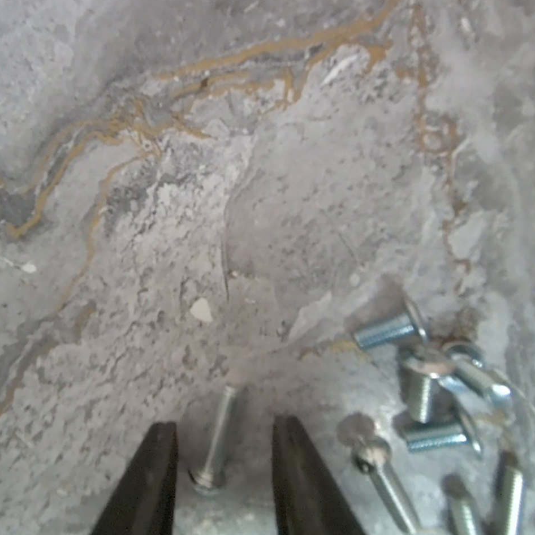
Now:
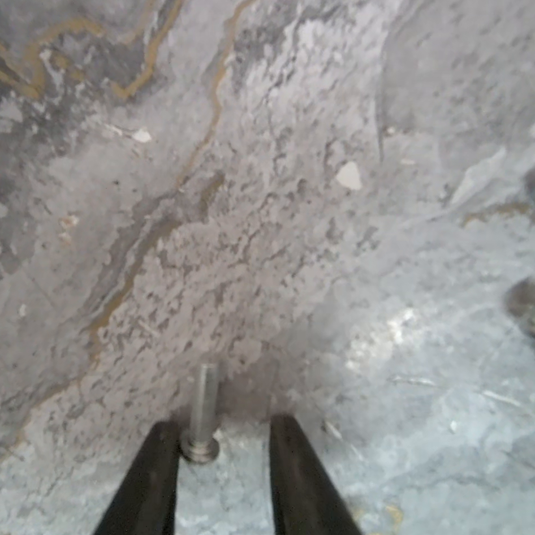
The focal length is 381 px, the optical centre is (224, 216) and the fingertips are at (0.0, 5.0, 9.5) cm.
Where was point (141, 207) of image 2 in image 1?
[24, 327]
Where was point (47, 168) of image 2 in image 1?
out of view
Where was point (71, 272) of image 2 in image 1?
out of view
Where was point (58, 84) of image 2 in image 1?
out of view
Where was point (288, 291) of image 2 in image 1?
[149, 410]
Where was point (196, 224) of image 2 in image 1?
[71, 345]
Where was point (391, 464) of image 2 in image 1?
out of view
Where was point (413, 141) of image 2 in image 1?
[253, 283]
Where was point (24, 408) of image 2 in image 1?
out of view
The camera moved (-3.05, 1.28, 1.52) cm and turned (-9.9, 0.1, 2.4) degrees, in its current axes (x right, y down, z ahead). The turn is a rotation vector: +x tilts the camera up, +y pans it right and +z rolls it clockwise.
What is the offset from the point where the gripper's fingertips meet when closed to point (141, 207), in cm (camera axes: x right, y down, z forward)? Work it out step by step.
Match in image 1: (24, 327)
Lens distortion: small
With the camera's turn undone = (24, 327) rotated by (9.9, -0.1, -2.4) degrees = (34, 266)
Shift in x = 34 − 141 = -107 px
Pixels from centre = 34 − 224 = -190 px
Depth = (focal length × move right − pixels from centre × move ahead) ÷ shift = (381 × (-3.05) − (-190) × 1.52) ÷ (-107) = (-1162.05 − (-288.8)) ÷ (-107) = -873.25 ÷ (-107) = 8.2 cm
Right of the camera = (x − centre x) × depth ÷ focal length = (141 − 224) × 8.2 ÷ 381 = -1.8 cm
Down from the camera = (y − centre y) × depth ÷ focal length = (207 − 216) × 8.2 ÷ 381 = -0.2 cm
From the fingertips = (right, down, depth) − fingertips = (-1.8, -0.2, 8.2) − (0.0, 5.0, 9.5) = (-1.8, -5.2, -1.3) cm
Between the fingers? no
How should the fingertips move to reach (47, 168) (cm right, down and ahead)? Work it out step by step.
Match in image 1: out of view, so can't triangulate
Depth by eye ≈ 8.0 cm
Right of the camera = (x − centre x) × depth ÷ focal length = (47 − 224) × 8.0 ÷ 381 = -3.7 cm
Down from the camera = (y − centre y) × depth ÷ focal length = (168 − 216) × 8.0 ÷ 381 = -1.0 cm
From the fingertips = (right, down, depth) − fingertips = (-3.7, -1.0, 8.0) − (0.0, 5.0, 9.5) = (-3.7, -6.0, -1.5) cm
Between the fingers? no
